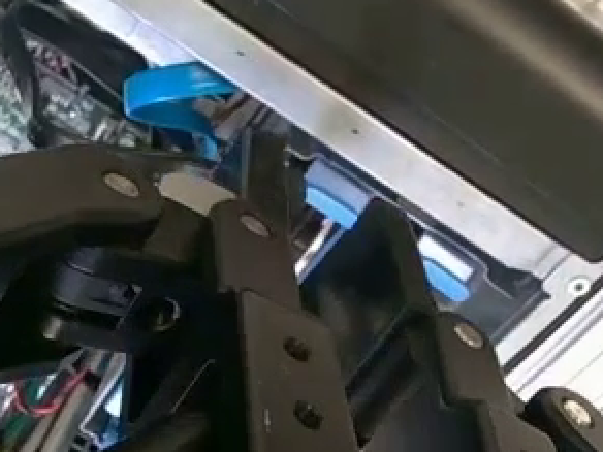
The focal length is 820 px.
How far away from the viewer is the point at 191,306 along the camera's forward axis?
0.112 m

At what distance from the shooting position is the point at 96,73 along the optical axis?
0.331m

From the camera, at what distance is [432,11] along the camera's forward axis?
0.160m

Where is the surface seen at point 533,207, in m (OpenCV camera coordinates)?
(0.050, -0.004, 0.176)

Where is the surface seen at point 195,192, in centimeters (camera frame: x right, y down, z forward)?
(-1.7, -0.5, 12.9)

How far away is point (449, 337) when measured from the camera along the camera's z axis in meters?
0.125

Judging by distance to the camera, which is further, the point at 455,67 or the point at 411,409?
the point at 455,67

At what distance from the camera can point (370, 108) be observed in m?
0.169

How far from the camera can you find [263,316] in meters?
0.099

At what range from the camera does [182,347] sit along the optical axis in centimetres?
11.0

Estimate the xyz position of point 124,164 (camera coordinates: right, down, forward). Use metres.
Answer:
(-0.026, -0.009, 0.120)

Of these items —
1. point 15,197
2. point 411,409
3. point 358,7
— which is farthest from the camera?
point 358,7

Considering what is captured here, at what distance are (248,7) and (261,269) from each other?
2.71 inches

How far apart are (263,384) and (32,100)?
27.9 cm

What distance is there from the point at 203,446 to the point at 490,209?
109 mm

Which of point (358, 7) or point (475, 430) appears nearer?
point (475, 430)

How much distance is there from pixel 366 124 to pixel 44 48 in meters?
0.198

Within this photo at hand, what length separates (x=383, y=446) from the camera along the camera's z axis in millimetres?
122

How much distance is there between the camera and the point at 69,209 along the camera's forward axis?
10.2 centimetres

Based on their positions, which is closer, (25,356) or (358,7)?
(25,356)

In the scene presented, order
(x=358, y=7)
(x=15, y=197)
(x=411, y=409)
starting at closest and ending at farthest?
1. (x=15, y=197)
2. (x=411, y=409)
3. (x=358, y=7)

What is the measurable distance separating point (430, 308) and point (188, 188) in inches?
1.67
